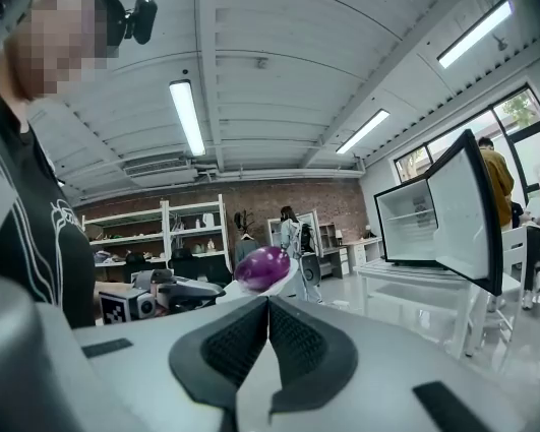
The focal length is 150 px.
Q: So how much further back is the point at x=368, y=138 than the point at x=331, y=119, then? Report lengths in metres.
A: That's about 0.59 m.
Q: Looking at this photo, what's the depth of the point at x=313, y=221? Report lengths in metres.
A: Close to 2.59 m.
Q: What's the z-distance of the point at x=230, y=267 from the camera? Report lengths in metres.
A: About 2.47 m from the camera.
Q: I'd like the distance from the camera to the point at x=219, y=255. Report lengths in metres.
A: Estimated at 2.53 m.
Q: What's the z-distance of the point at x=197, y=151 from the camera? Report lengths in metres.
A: 2.10 m from the camera.
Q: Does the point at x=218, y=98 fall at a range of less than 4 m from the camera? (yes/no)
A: Yes.
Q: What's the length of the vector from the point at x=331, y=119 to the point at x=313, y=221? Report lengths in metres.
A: My estimate is 1.82 m.
